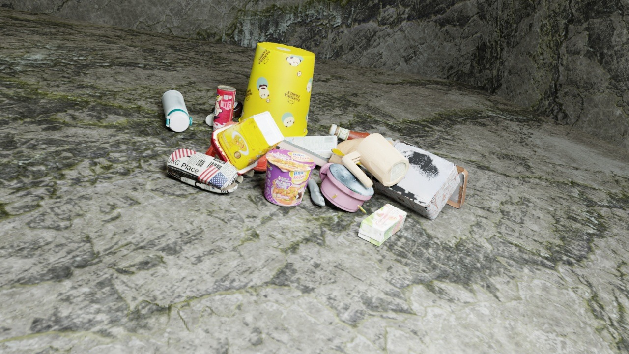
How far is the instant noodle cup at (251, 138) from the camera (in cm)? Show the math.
Edge pixels: (219, 156), (276, 124)
Actual size: about 14.7 cm
Apparent size = sqrt((276 - 219)^2 + (156 - 124)^2) = 65 px
Focal length: about 450 px
Distance from the camera = focal length * actual size / apparent size = 450 * 14.7 / 65 = 101.8 cm
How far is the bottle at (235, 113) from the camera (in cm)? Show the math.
Edge pixels: (204, 119), (242, 109)
Actual size: about 12.5 cm
Apparent size = sqrt((242 - 204)^2 + (119 - 109)^2) = 39 px
Distance from the camera = focal length * actual size / apparent size = 450 * 12.5 / 39 = 144.2 cm
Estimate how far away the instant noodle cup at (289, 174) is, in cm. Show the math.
Edge pixels: (289, 150), (289, 206)
Actual size: about 12.3 cm
Apparent size = 206 - 150 = 56 px
Distance from the camera = focal length * actual size / apparent size = 450 * 12.3 / 56 = 98.8 cm
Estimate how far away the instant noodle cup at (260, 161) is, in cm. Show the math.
Edge pixels: (212, 139), (266, 169)
Actual size: about 16.0 cm
Apparent size = sqrt((266 - 212)^2 + (169 - 139)^2) = 62 px
Distance from the camera = focal length * actual size / apparent size = 450 * 16.0 / 62 = 116.1 cm
